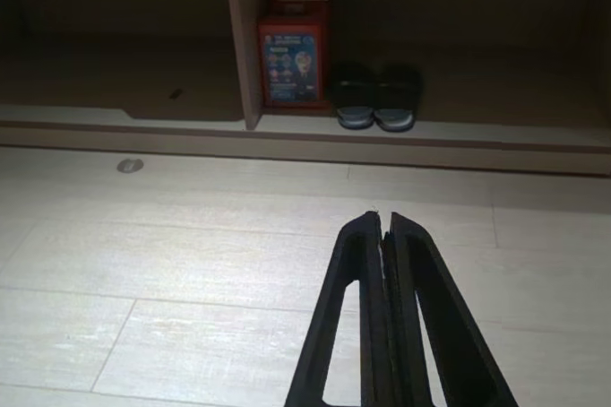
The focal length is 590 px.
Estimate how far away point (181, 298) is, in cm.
101.9
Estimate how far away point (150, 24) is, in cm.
165.3
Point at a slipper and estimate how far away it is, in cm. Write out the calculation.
Position in the image: (351, 77)
Edges: (329, 95), (375, 95)
Apparent size = 375 - 329 = 46 px
True size ~ 10.6 cm
Distance from the camera = focal length * true size / apparent size = 590 * 10.6 / 46 = 136.0 cm
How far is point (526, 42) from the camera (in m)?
1.56
